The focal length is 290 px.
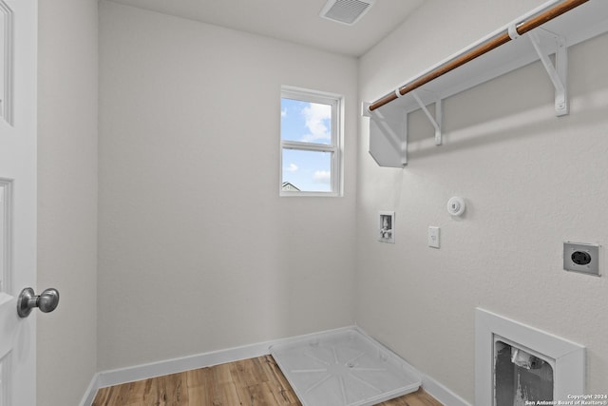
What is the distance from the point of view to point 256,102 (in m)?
2.13

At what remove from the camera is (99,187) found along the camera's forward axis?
1.78 m

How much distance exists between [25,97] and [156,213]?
1246 mm

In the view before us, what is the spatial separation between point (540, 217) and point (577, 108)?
0.43m

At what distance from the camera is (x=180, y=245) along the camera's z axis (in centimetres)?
196

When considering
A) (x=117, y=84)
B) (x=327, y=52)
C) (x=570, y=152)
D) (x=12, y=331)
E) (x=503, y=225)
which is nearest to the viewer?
(x=12, y=331)

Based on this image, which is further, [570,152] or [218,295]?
[218,295]

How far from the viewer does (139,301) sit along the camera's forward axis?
6.15 ft

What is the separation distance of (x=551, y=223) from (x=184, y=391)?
208cm

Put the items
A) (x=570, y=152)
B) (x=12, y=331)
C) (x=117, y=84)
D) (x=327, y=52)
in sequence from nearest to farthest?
(x=12, y=331), (x=570, y=152), (x=117, y=84), (x=327, y=52)

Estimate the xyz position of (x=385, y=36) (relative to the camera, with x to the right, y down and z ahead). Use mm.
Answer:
(594, -1216, 2146)

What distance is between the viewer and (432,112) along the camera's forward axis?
173cm

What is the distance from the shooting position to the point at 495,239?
4.58ft

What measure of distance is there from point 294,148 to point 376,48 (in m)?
0.99

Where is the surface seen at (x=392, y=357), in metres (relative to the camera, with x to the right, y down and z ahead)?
(0.61, 1.06, 2.01)

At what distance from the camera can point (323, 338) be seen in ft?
7.66

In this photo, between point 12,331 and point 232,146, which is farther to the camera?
point 232,146

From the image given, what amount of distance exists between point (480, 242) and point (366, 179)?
104cm

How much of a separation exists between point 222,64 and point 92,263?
4.99 ft

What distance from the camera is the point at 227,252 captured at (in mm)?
2074

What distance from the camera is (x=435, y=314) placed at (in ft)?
5.64

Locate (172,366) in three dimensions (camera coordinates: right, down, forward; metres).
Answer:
(-0.87, 1.08, 1.93)

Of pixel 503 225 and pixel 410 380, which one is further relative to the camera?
pixel 410 380
